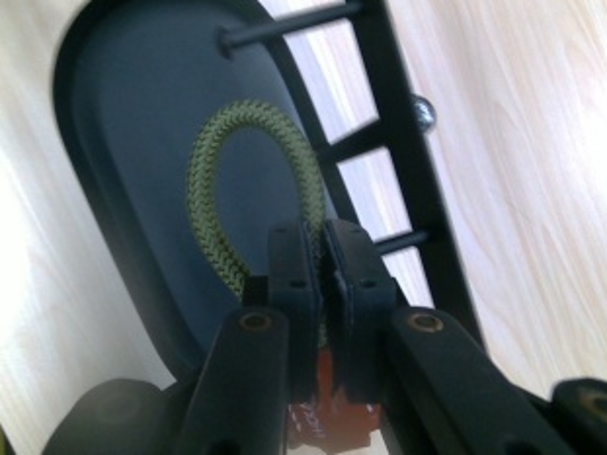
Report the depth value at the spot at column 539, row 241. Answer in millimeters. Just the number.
335
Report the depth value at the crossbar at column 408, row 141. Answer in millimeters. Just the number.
118
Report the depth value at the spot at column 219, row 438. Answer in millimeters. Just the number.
48
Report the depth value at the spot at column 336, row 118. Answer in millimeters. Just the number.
304
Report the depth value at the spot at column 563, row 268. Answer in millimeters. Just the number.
340
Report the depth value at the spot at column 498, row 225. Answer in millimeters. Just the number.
329
